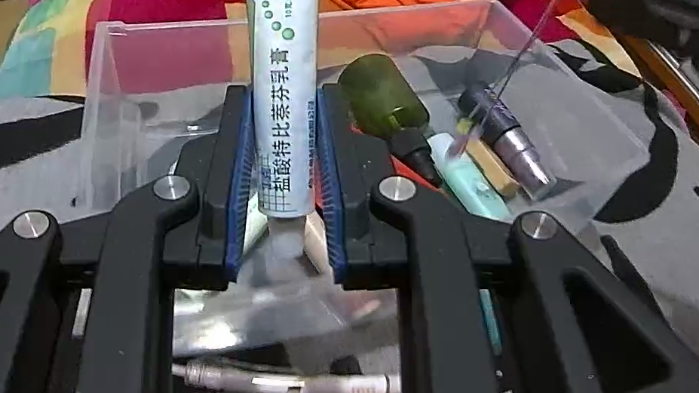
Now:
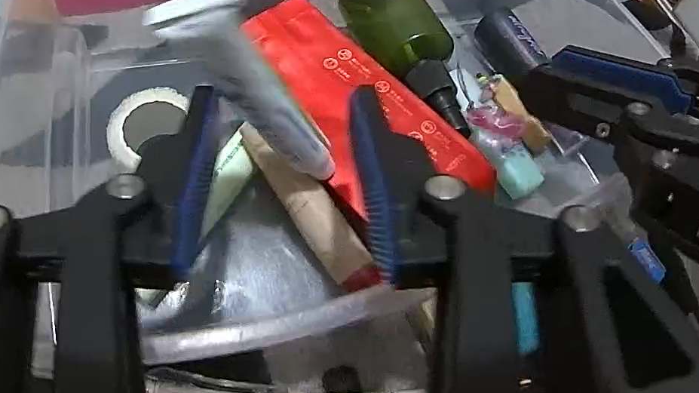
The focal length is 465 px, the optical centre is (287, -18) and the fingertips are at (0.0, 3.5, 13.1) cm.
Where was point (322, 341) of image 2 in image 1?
[330, 338]
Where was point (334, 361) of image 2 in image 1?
[340, 353]
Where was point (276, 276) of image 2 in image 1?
[293, 290]
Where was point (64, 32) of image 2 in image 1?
[127, 107]
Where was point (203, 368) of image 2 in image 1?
[239, 356]
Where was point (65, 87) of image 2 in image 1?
[129, 148]
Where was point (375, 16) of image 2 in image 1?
[367, 95]
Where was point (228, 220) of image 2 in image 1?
[258, 249]
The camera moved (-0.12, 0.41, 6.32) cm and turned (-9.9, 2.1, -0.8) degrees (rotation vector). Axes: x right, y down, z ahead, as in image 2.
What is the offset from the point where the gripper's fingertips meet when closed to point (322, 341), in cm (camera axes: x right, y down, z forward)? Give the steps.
Same point in image 1: (330, 338)
Lens distortion: too large to triangulate
Estimated depth ≈ 12.7 cm
Right of the camera ≈ 1.2 cm
Down from the camera ≈ 12.6 cm
Offset = (right, down, depth) - fingertips = (1.2, 12.6, 12.7) - (0.0, 3.5, 13.1) = (1.2, 9.1, -0.4) cm
If I closed now, would that point be between the fingertips? no
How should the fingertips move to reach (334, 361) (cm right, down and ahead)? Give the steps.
Same point in image 1: (340, 353)
Lens distortion: large, but it mostly cancels out here
Corrected for the turn = (340, 353) rotated by (9.9, -2.1, 0.8) degrees = (314, 236)
Shift in y = 236 - 361 = -125 px
Pixels from centre = 236 - (-18) = 254 px
Depth = (focal length × move down - pixels from centre × move ahead) / shift = (465 × 0.41 - 254 × 6.32) / (-125) = (190.65 - 1605.28) / (-125) = -1414.63 / (-125) = 11.3 cm
Right of the camera ≈ 1.5 cm
Down from the camera ≈ 12.3 cm
Offset = (right, down, depth) - fingertips = (1.5, 12.3, 11.3) - (0.0, 3.5, 13.1) = (1.5, 8.8, -1.8) cm
If I closed now, would that point be between the fingertips? no
